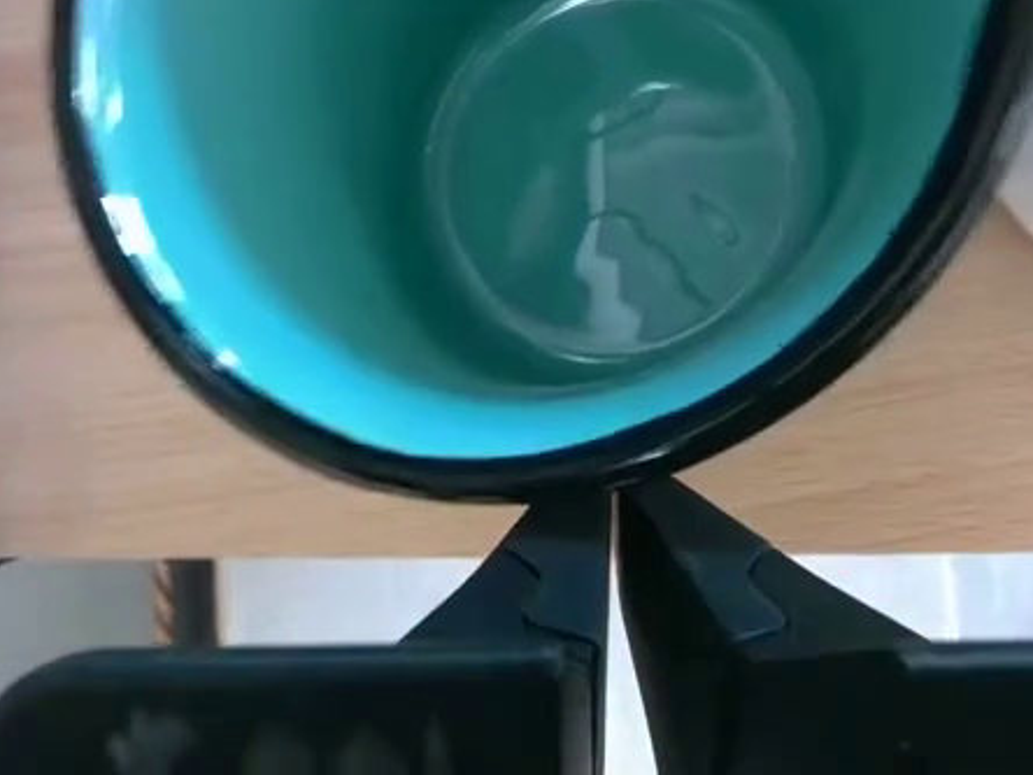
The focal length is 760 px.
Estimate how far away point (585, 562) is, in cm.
7.2
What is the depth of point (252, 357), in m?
0.089
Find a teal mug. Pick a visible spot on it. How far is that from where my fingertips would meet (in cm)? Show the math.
Where the fingertips would meet: pixel (630, 487), depth ≈ 10.9 cm
Teal mug: pixel (524, 194), depth ≈ 14.9 cm
Forward = object depth - fingertip depth = 14.9 - 10.9 = 4.0 cm
Right of the fingertips ≈ -1.7 cm
Down from the fingertips ≈ -5.1 cm
Straight-line distance = √(forward² + right² + down²) = √(4.0² + (-1.7)² + (-5.1)²) = 6.7 cm
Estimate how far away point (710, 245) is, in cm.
14.2
